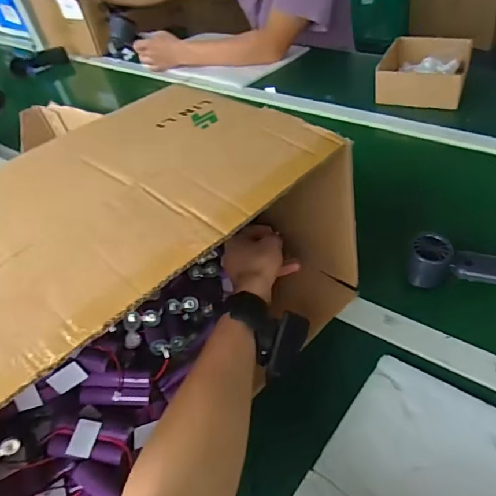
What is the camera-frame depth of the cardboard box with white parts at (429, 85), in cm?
94.7
